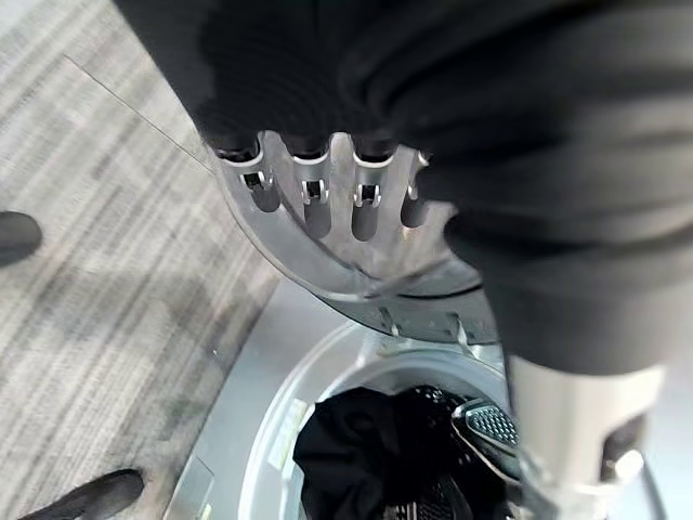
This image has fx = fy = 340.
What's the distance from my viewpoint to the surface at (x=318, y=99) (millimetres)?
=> I'd say 72 millimetres.
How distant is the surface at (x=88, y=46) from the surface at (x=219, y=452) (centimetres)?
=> It's about 61.0 centimetres.
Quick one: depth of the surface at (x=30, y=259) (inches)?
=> Close to 17.1 inches.
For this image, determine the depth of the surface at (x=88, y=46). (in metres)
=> Close to 0.465 metres.
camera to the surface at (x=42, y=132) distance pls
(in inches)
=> 17.2 inches.
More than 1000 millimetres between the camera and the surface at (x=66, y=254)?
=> nope
